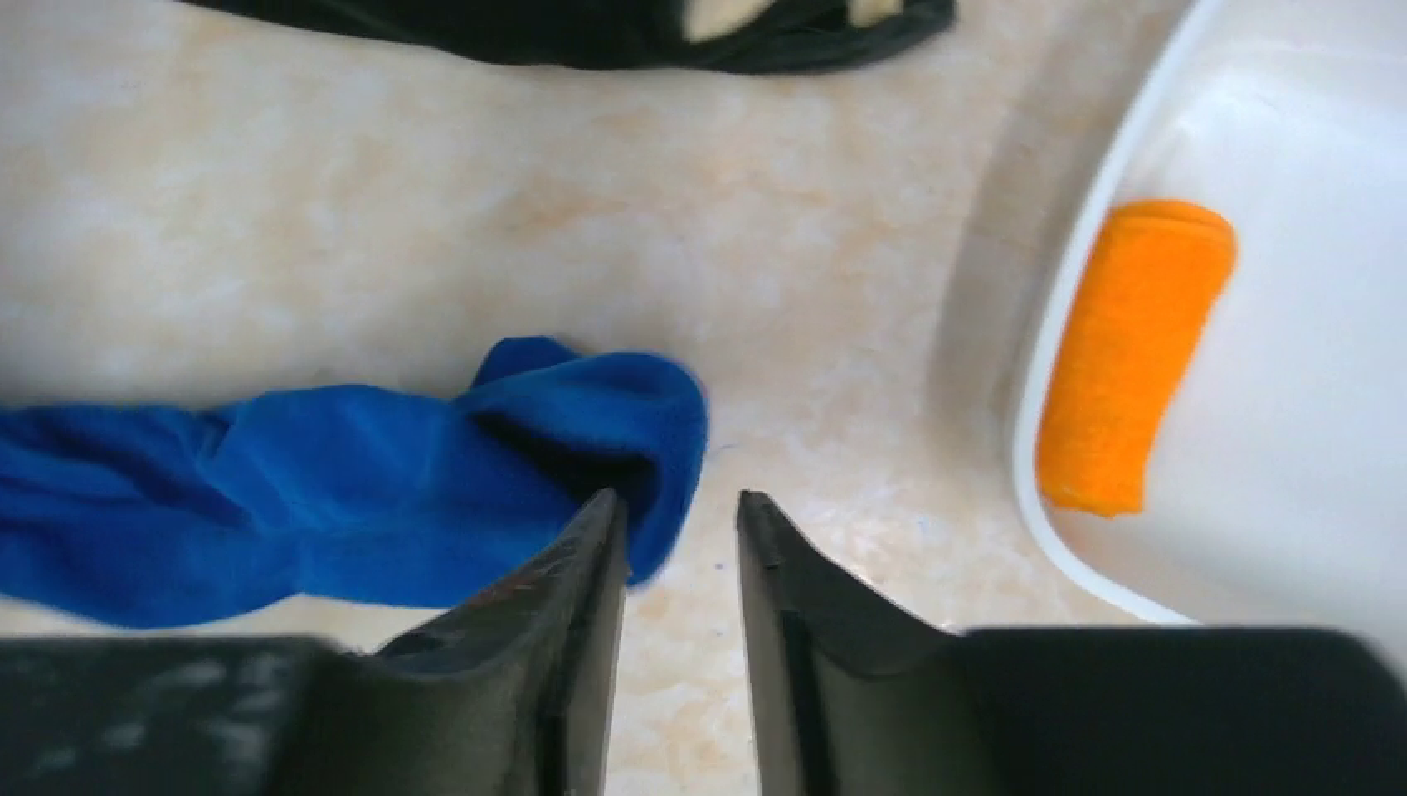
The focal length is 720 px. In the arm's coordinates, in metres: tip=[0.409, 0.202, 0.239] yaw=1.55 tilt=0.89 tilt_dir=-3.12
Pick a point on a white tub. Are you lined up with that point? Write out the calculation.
White tub: at (1311, 199)
Where the gripper would land, going straight down: (715, 454)
Error right in the image ≈ 0.286 m
Error up in the image ≈ 0.124 m
Image right, in the arm's axes = (cos(yaw), sin(yaw)) = (cos(1.55), sin(1.55)) = (0.021, 1.000)
Image up, in the arm's axes = (-sin(yaw), cos(yaw)) = (-1.000, 0.021)
Move = error right × image right + error up × image up = 0.286 × (0.021, 1.000) + 0.124 × (-1.000, 0.021) = (-0.118, 0.289) m
Target = tip + move = (0.409, 0.202) + (-0.118, 0.289) = (0.291, 0.491) m
Length of the move = √((-0.118)² + 0.289²) = 0.312 m
Lined up (within 0.02 m)? 0.312 ≥ 0.02, so no
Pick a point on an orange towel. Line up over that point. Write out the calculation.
Orange towel: at (1137, 349)
Where the gripper would land, going straight down: (715, 454)
Error right in the image ≈ 0.173 m
Error up in the image ≈ 0.047 m
Image right, in the arm's axes = (cos(yaw), sin(yaw)) = (cos(1.55), sin(1.55)) = (0.021, 1.000)
Image up, in the arm's axes = (-sin(yaw), cos(yaw)) = (-1.000, 0.021)
Move = error right × image right + error up × image up = 0.173 × (0.021, 1.000) + 0.047 × (-1.000, 0.021) = (-0.043, 0.174) m
Target = tip + move = (0.409, 0.202) + (-0.043, 0.174) = (0.366, 0.376) m
Length of the move = √((-0.043)² + 0.174²) = 0.179 m
Lined up to begin with (within 0.02 m)? 0.179 ≥ 0.02, so no
